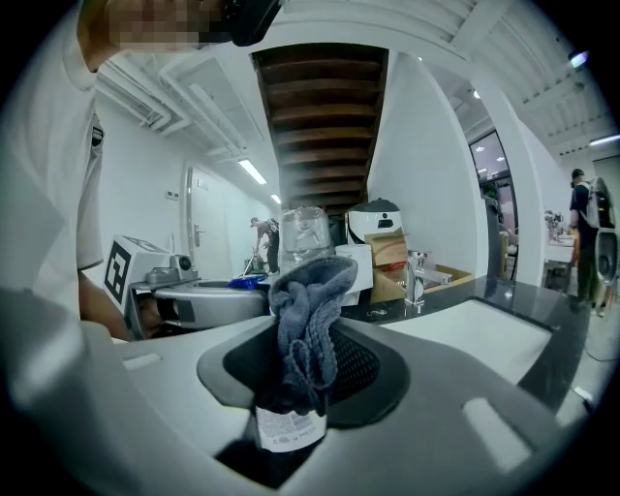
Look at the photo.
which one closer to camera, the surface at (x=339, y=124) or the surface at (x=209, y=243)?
The surface at (x=339, y=124)
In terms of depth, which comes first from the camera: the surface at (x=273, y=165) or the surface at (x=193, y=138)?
The surface at (x=193, y=138)
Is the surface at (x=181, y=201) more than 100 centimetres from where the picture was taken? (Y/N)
Y
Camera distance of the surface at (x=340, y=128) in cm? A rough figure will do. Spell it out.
One hundred forty-five centimetres
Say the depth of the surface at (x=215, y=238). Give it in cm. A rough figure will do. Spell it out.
Two hundred twenty-seven centimetres
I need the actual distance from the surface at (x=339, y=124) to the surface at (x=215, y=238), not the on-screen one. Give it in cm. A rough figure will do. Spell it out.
Two hundred fifty centimetres
